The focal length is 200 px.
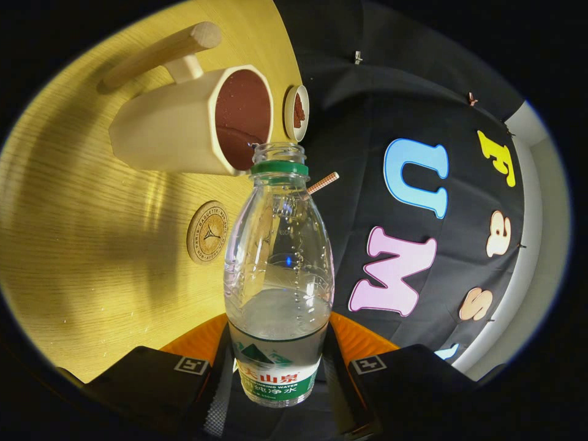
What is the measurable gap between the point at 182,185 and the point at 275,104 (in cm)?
34.4

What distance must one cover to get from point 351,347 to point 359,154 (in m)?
0.747

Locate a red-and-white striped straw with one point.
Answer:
(324, 182)

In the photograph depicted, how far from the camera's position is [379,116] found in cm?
68.4

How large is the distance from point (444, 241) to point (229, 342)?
0.839 meters

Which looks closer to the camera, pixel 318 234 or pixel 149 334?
pixel 318 234

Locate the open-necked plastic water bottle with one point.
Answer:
[278, 269]

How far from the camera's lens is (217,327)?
10.4cm

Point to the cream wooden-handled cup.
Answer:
(190,122)

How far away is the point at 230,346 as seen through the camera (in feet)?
0.308

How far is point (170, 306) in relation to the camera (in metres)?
0.195

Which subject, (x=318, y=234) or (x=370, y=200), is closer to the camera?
(x=318, y=234)

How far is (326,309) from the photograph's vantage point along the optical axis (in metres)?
0.099

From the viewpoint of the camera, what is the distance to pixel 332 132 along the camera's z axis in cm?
71.7

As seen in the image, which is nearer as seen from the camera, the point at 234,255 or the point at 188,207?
the point at 234,255

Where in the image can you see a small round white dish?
[297, 112]

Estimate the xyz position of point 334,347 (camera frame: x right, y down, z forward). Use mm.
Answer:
(24, 79, 87)

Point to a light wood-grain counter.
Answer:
[86, 245]

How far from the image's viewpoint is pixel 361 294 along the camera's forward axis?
0.681 metres

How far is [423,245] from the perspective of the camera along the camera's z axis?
0.650 metres

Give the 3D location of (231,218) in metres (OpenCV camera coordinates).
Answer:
(-0.108, -0.005, 0.335)

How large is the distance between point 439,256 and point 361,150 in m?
0.564

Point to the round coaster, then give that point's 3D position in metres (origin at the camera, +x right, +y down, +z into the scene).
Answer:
(207,231), at (-0.123, 0.018, 0.267)
